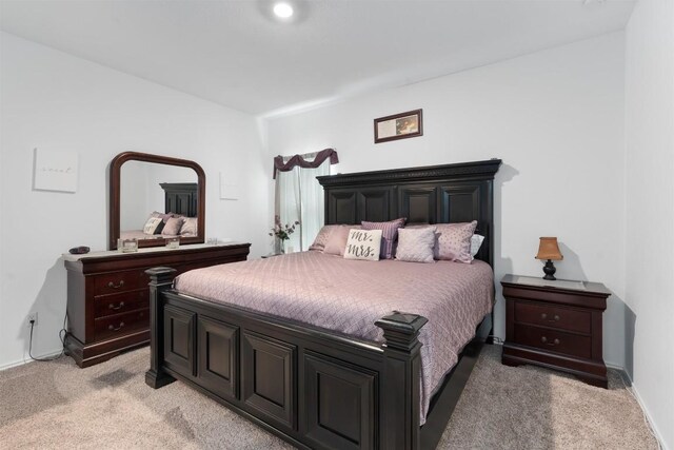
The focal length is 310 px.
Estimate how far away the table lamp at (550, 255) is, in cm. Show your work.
Opposite edges: (554, 236), (545, 279)
Actual size ≈ 36.7 cm
Apparent size = √((554 - 545)² + (279 - 236)²) = 44 px
Distance = focal length · actual size / apparent size = 310 · 36.7 / 44 = 258.6 cm
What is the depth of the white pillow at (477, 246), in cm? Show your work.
Opposite edges: (481, 235), (472, 256)
Actual size ≈ 22.3 cm
Apparent size = √((481 - 472)² + (256 - 235)²) = 23 px
Distance = focal length · actual size / apparent size = 310 · 22.3 / 23 = 300.6 cm
